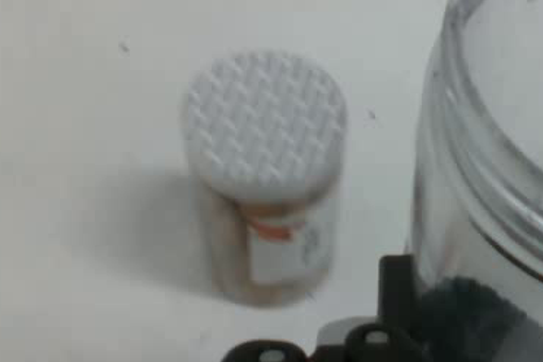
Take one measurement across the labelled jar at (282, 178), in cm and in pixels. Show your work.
Real size ≈ 5.5 cm
Edge pixels: (196, 178), (337, 178)
Size in the image = 337 - 196 = 141 px
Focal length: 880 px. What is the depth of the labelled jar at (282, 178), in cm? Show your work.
Distance from the camera = focal length × real size / size in the image = 880 × 5.5 / 141 = 34.3 cm
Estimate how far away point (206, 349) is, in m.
0.415
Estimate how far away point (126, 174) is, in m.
0.459
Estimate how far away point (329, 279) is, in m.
0.440
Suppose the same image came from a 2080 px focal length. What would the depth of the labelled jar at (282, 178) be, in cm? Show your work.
Distance from the camera = focal length × real size / size in the image = 2080 × 5.5 / 141 = 81.1 cm
